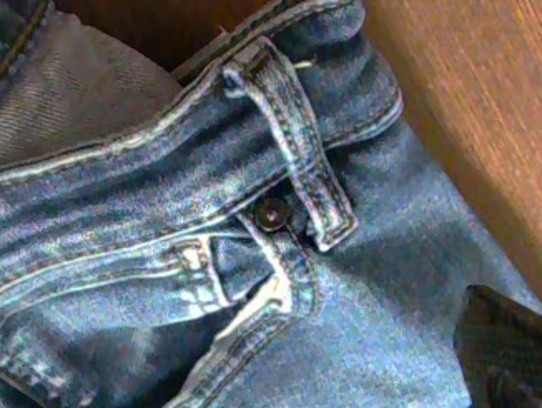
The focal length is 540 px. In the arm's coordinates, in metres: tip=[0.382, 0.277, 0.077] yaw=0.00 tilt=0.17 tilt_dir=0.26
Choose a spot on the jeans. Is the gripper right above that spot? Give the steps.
Jeans: pixel (192, 243)
Going straight down, the gripper lands at: (169, 197)
Gap right in the picture ≈ 0.006 m
Gap up in the picture ≈ -0.016 m
Picture right, in the arm's axes = (cos(yaw), sin(yaw)) = (cos(0.00), sin(0.00)) = (1.000, 0.000)
Picture up, in the arm's axes = (-sin(yaw), cos(yaw)) = (0.000, 1.000)
Move = gap right × picture right + gap up × picture up = 0.006 × (1.000, 0.000) + (-0.016) × (0.000, 1.000) = (0.006, -0.016) m
New position = tip + move = (0.382, 0.277) + (0.006, -0.016) = (0.388, 0.261) m
Length of the move = √(0.006² + (-0.016)²) = 0.017 m
Lined up (within 0.02 m)? 0.017 < 0.02, so yes
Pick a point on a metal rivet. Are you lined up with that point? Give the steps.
Metal rivet: pixel (273, 208)
Going straight down, the gripper lands at: (169, 197)
Gap right in the picture ≈ 0.027 m
Gap up in the picture ≈ -0.006 m
Picture right, in the arm's axes = (cos(yaw), sin(yaw)) = (cos(0.00), sin(0.00)) = (1.000, 0.000)
Picture up, in the arm's axes = (-sin(yaw), cos(yaw)) = (0.000, 1.000)
Move = gap right × picture right + gap up × picture up = 0.027 × (1.000, 0.000) + (-0.006) × (0.000, 1.000) = (0.027, -0.006) m
New position = tip + move = (0.382, 0.277) + (0.027, -0.006) = (0.409, 0.271) m
Length of the move = √(0.027² + (-0.006)²) = 0.028 m
Lined up (within 0.02 m)? 0.028 ≥ 0.02, so no
